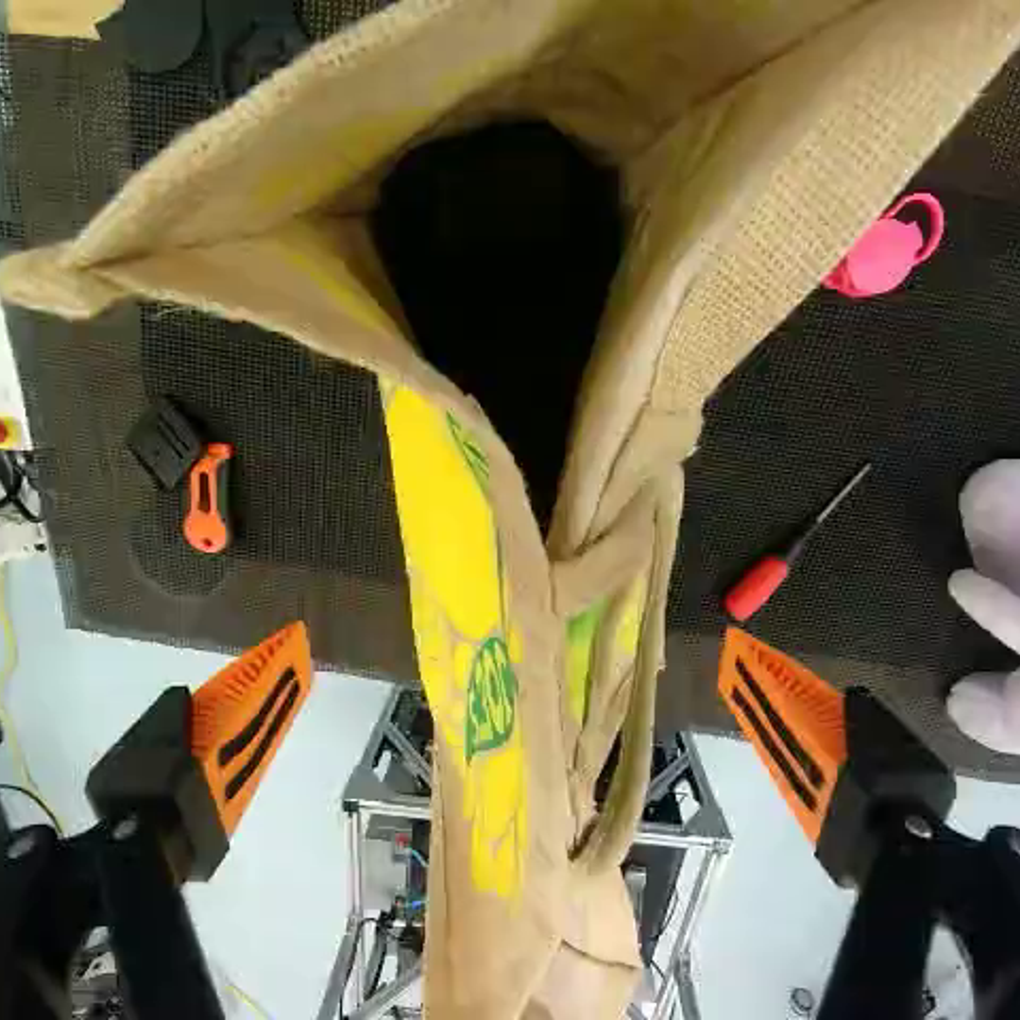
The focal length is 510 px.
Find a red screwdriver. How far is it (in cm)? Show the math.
Pixel: (768, 572)
Endpoints: (729, 614), (860, 483)
Size in pixels = √((860 − 729)² + (614 − 483)²) = 185 px
True size ≈ 16.2 cm
Distance from the camera = focal length × true size / size in pixels = 510 × 16.2 / 185 = 44.7 cm
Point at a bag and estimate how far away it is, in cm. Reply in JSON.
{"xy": [532, 689], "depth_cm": 18.4}
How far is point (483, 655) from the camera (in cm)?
32.8
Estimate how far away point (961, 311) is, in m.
0.389
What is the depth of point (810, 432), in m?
0.430
